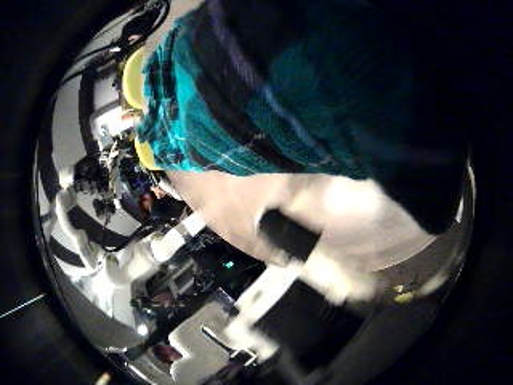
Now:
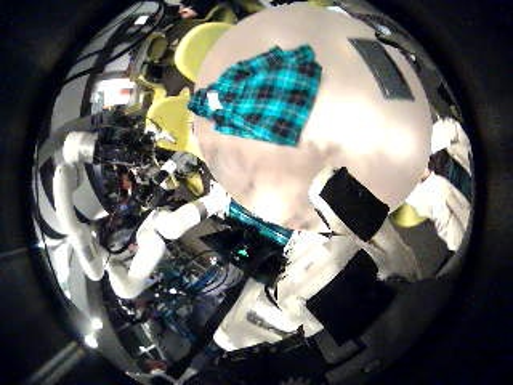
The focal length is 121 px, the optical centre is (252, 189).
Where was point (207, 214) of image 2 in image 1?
[190, 235]
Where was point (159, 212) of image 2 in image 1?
[151, 241]
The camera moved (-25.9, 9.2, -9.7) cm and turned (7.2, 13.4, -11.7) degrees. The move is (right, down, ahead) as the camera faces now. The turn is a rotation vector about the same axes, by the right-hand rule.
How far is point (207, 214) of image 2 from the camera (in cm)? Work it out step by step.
Match in image 1: (190, 235)
Lens distortion: too large to triangulate
Depth by eye ≈ 50.7 cm
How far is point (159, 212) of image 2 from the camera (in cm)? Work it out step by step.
Match in image 1: (151, 241)
Lens distortion: too large to triangulate
Depth by eye ≈ 37.5 cm
